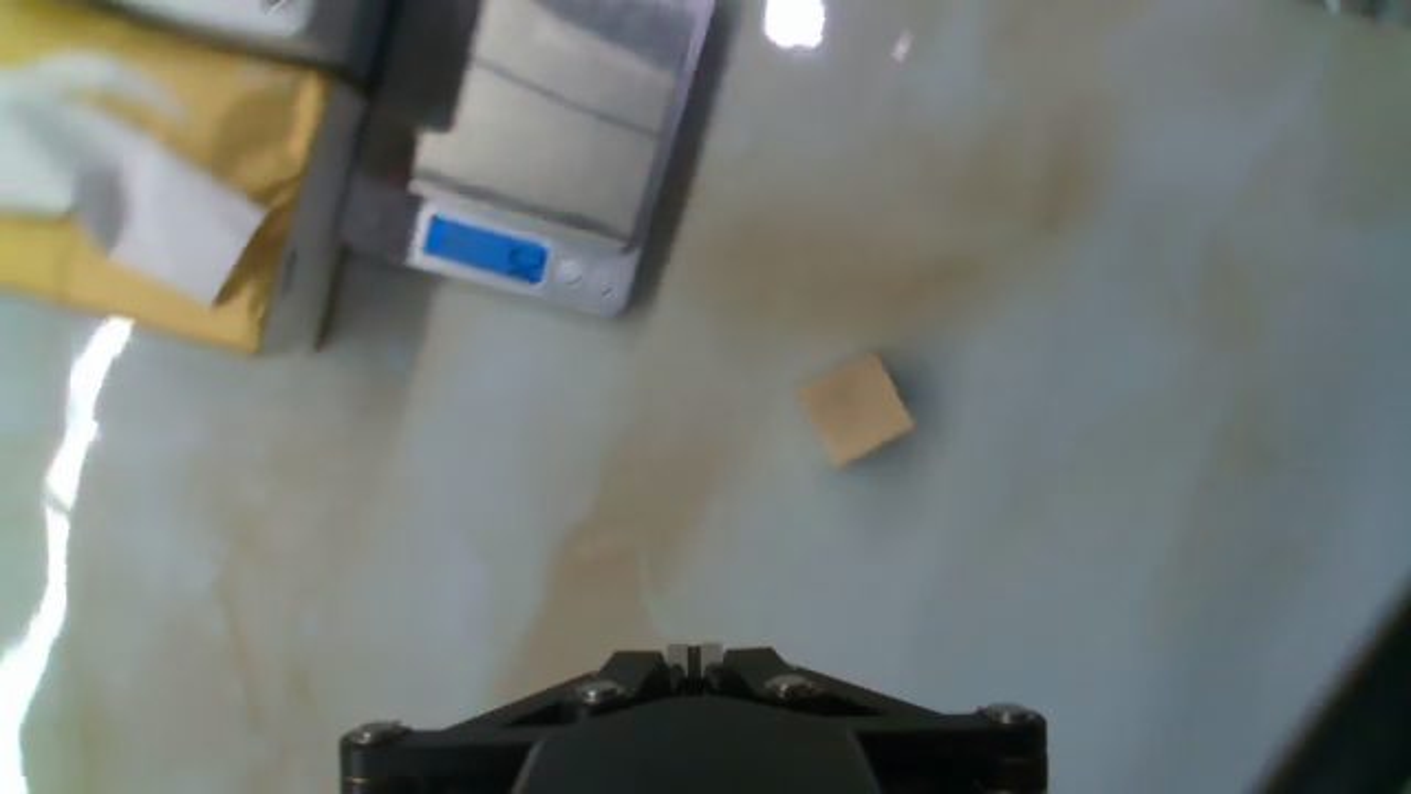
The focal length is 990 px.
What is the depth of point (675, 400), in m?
0.364
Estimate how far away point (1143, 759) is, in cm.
36.7
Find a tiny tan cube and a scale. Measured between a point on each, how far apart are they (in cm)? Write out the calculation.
Tiny tan cube: at (854, 406), depth ≈ 34.9 cm
Scale: at (536, 179), depth ≈ 35.0 cm
Gap across the image ≈ 13.7 cm
Depth gap = 35.0 - 34.9 = 0.1 cm
Distance = sqrt(gap across the image^2 + depth gap^2) = sqrt(13.7^2 + 0.1^2) = 13.7 cm
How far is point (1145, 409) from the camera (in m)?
0.364
